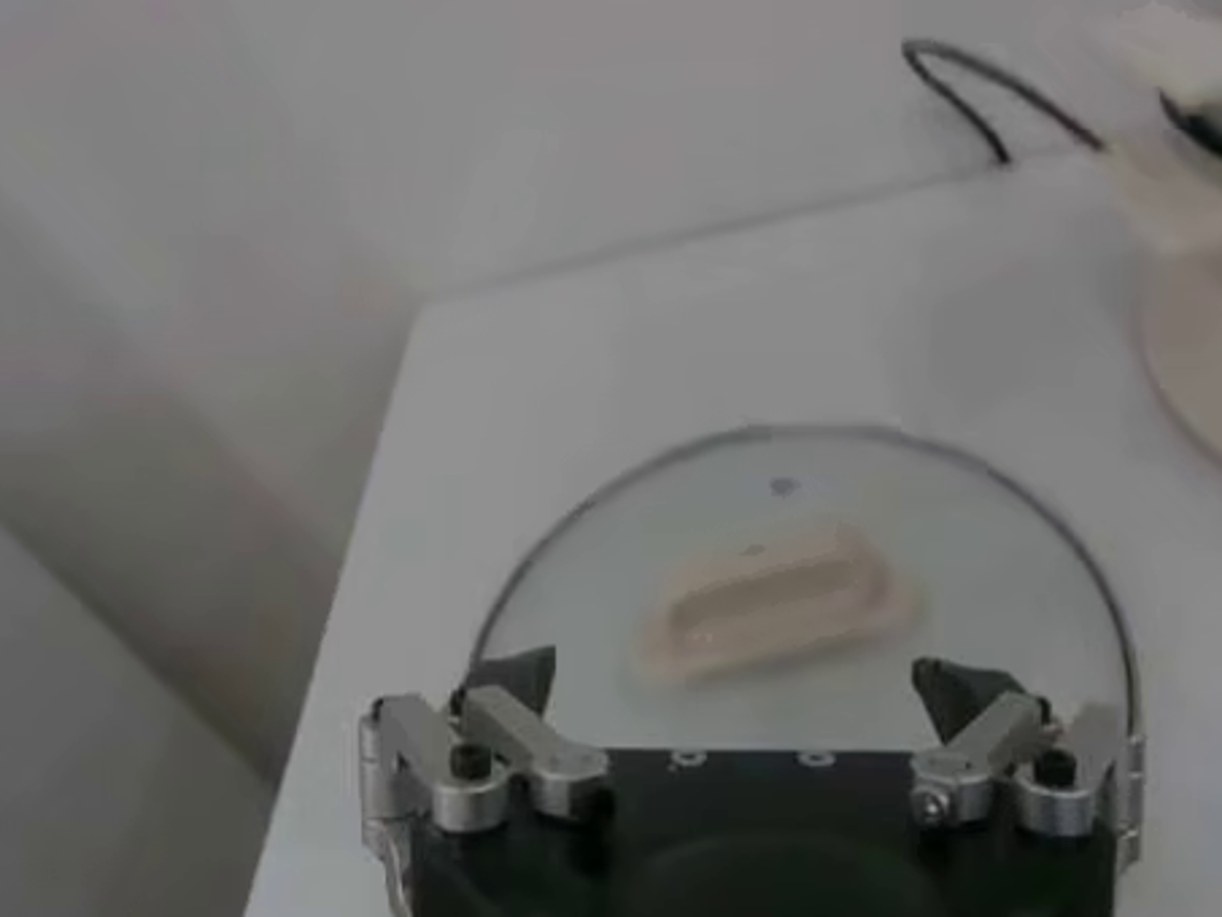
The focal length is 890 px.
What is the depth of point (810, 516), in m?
0.426
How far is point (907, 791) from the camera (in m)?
0.156
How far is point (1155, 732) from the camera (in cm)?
33.0
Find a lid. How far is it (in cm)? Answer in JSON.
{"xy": [821, 554], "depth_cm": 34.9}
